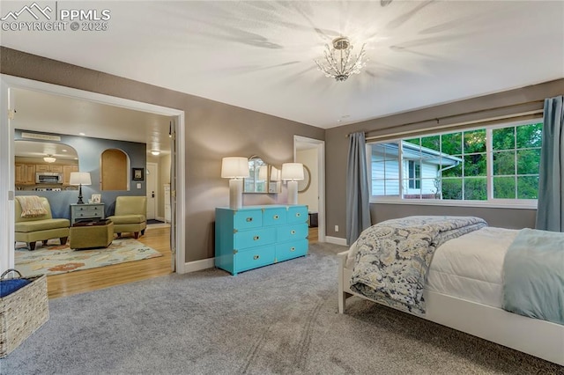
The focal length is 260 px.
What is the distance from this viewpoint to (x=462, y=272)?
1.65 m

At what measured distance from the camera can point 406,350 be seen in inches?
67.3

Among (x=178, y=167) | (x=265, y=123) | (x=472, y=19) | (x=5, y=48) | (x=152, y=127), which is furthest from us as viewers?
(x=152, y=127)

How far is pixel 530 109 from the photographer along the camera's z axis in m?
3.15

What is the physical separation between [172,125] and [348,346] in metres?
3.23

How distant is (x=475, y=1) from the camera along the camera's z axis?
1.75m

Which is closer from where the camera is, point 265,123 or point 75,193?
point 265,123

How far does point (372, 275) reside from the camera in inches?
75.4

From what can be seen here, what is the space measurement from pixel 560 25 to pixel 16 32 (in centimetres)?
432

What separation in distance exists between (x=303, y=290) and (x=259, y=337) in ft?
3.21

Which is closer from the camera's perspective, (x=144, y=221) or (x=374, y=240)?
(x=374, y=240)

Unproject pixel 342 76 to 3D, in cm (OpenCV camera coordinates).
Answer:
(55, -101, 231)

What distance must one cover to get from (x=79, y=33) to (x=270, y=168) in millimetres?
2883

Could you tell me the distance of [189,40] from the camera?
2182 millimetres

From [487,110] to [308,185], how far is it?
4.76m

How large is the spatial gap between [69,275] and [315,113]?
4.19 meters

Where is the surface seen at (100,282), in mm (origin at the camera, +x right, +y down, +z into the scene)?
(-2169, 1129, 3041)

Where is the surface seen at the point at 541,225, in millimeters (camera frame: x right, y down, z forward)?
(3009, 445, 2959)

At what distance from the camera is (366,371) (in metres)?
1.51

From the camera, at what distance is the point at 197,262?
3445 millimetres

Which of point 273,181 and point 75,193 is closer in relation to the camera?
point 273,181

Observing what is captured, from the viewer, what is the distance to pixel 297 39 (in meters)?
2.15

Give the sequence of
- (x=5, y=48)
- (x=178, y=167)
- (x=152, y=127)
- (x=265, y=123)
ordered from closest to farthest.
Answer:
1. (x=5, y=48)
2. (x=178, y=167)
3. (x=265, y=123)
4. (x=152, y=127)
